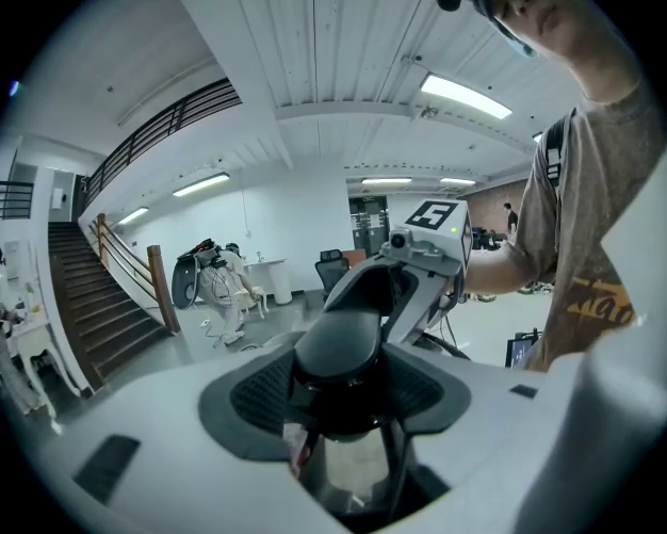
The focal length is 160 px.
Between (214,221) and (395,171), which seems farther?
(395,171)

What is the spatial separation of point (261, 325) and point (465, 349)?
95.84 inches

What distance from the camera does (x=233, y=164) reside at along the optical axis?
2.355 m

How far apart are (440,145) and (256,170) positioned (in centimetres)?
360.3

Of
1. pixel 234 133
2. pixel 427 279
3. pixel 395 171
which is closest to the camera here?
pixel 427 279

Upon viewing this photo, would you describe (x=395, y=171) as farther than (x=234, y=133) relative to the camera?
Yes

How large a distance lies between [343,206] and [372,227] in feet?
8.156

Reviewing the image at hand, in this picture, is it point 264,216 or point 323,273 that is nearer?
point 323,273

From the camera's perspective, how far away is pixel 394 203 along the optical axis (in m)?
4.896

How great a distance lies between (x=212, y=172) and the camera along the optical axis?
2.294 metres

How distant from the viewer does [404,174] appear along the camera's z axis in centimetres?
351.5

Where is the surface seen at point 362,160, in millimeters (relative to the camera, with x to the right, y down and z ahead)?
(624, -2291, 3032)

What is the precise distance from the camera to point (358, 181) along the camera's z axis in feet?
12.561

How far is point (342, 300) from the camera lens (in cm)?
16.0

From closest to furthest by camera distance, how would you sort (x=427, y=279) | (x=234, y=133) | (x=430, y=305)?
(x=430, y=305), (x=427, y=279), (x=234, y=133)

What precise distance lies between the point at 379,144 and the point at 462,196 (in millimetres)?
4492

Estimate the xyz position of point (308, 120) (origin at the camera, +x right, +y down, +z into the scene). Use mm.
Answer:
(-304, -1749, 1508)

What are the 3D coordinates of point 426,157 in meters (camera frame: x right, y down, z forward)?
(2.061, -2.440, 2.831)

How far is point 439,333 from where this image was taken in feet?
5.414

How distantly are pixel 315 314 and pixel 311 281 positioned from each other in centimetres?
71.8

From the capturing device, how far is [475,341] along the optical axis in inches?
53.23

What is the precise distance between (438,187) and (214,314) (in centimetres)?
684.2

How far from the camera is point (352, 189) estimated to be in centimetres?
421.0
